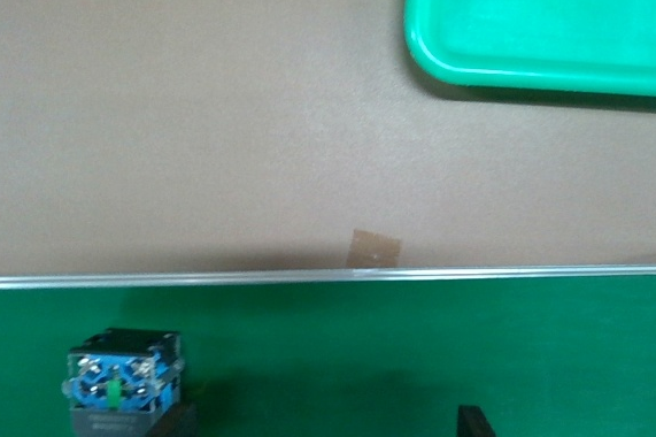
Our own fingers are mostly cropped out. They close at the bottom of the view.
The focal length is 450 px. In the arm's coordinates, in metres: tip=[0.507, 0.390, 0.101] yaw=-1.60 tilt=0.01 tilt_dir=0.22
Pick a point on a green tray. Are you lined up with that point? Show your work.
Green tray: at (618, 35)
Spot straight below the gripper: (335, 379)
Error right in the image: about 0.160 m
Error up in the image: about 0.173 m
Image right, in the arm's axes = (cos(yaw), sin(yaw)) = (cos(-1.60), sin(-1.60)) = (-0.029, -1.000)
Image up, in the arm's axes = (-sin(yaw), cos(yaw)) = (1.000, -0.029)
Move = error right * image right + error up * image up = 0.160 * (-0.029, -1.000) + 0.173 * (1.000, -0.029) = (0.168, -0.165) m
Goal = tip + move = (0.507, 0.390) + (0.168, -0.165) = (0.675, 0.225) m
Length of the move = sqrt(0.168^2 + (-0.165)^2) = 0.235 m
Lined up (within 0.02 m)? 0.235 >= 0.02, so no
